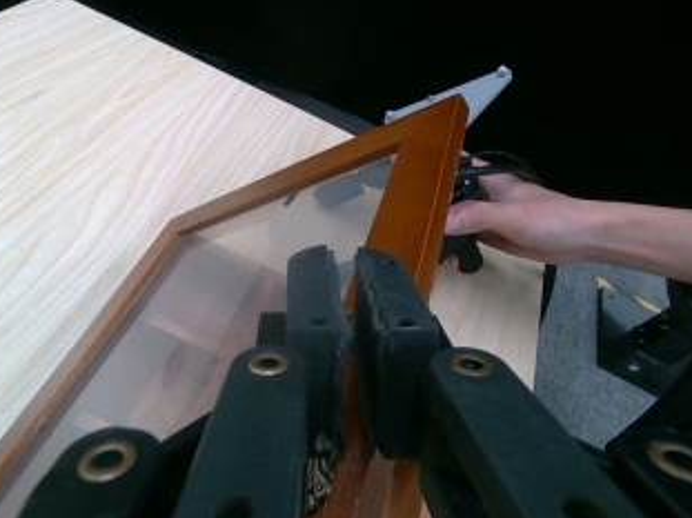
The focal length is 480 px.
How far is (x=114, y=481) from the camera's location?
0.174 ft

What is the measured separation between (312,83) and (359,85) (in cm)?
7.5

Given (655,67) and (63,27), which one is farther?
(655,67)

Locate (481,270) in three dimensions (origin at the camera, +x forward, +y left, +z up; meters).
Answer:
(0.460, -0.123, -0.010)

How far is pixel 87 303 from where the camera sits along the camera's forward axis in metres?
0.309

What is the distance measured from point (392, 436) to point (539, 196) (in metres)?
0.322

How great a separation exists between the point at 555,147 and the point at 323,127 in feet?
1.120

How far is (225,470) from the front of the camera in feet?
0.174

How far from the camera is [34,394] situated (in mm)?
267

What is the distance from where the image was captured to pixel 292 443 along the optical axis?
57 mm

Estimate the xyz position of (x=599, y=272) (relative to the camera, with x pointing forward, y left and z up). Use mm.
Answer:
(1696, -838, -44)

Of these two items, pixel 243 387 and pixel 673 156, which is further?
pixel 673 156

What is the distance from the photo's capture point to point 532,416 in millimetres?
64

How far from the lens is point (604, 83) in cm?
60.5

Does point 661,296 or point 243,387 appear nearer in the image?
point 243,387

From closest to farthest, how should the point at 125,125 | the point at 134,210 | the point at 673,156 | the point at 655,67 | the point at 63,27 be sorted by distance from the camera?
the point at 134,210 → the point at 125,125 → the point at 63,27 → the point at 655,67 → the point at 673,156

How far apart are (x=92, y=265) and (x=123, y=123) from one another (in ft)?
0.522

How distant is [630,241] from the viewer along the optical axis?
14.31 inches

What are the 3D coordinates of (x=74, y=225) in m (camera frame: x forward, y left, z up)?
(0.340, 0.202, 0.025)

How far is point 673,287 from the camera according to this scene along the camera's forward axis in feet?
1.277

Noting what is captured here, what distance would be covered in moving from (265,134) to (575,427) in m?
1.170

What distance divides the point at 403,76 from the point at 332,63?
106 mm

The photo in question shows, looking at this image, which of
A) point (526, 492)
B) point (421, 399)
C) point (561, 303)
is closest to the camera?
point (526, 492)
